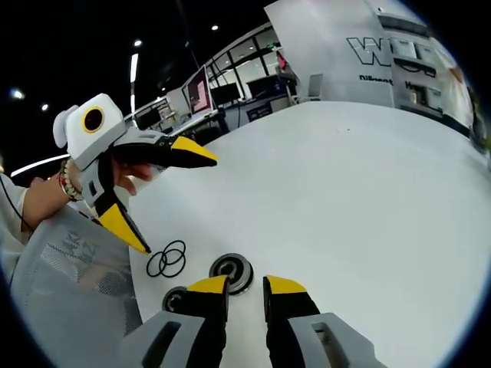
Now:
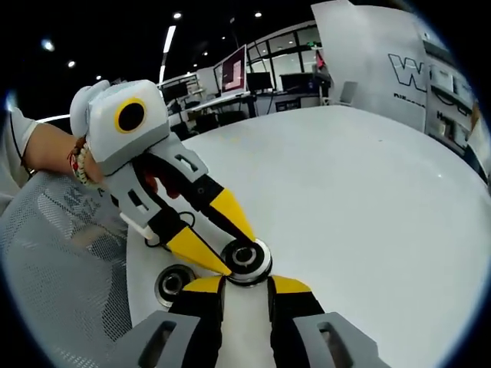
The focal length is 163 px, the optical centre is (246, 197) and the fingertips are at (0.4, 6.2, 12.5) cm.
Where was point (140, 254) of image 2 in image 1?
[145, 283]
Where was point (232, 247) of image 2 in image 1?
[217, 263]
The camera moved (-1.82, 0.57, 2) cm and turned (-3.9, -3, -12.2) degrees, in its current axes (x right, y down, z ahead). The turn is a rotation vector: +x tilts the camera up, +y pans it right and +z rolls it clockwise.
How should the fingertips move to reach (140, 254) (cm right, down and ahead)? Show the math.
Same point in image 1: (145, 283)
Lens distortion: too large to triangulate
Depth by eye ≈ 16.1 cm
Right of the camera ≈ -13.2 cm
Down from the camera ≈ 7.0 cm
From the fingertips = (right, down, depth) - fingertips = (-13.2, 7.0, 16.1) - (0.4, 6.2, 12.5) = (-13.6, 0.8, 3.6) cm
Would closing now pinch that exact spot? no
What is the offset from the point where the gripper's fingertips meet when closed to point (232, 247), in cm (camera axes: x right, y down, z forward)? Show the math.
Same point in image 1: (217, 263)
Lens distortion: too large to triangulate
Depth by eye ≈ 13.1 cm
Right of the camera = (x - centre x) * depth / focal length = (232 - 246) * 13.1 / 163 = -1.1 cm
Down from the camera = (y - centre y) * depth / focal length = (247 - 197) * 13.1 / 163 = 4.0 cm
From the fingertips = (right, down, depth) - fingertips = (-1.1, 4.0, 13.1) - (0.4, 6.2, 12.5) = (-1.5, -2.2, 0.6) cm
Would closing now pinch that exact spot? no
